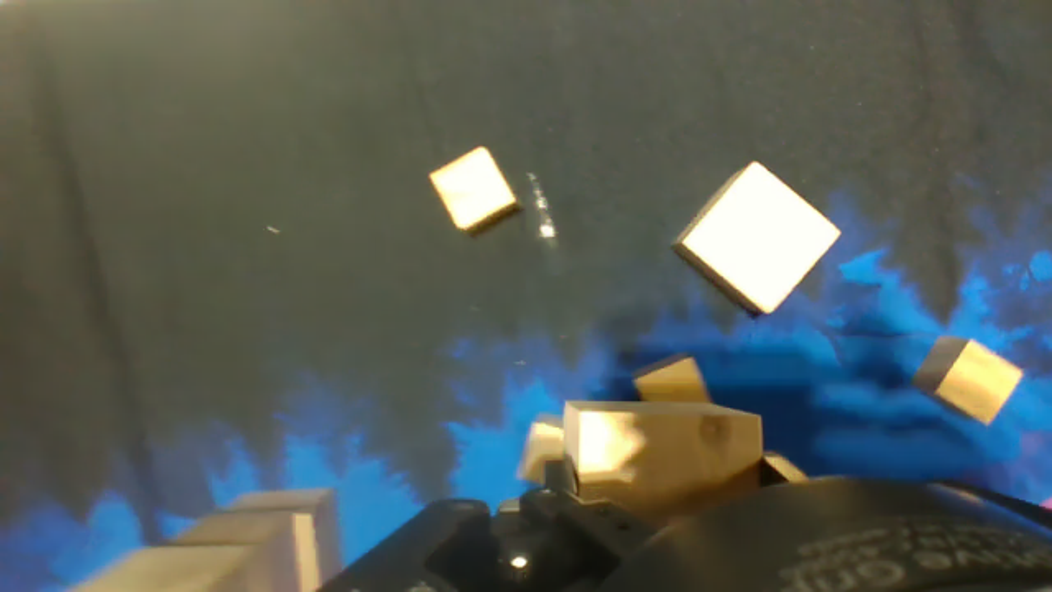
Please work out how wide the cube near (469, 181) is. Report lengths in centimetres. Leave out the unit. 3.1
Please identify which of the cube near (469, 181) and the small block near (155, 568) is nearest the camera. small block
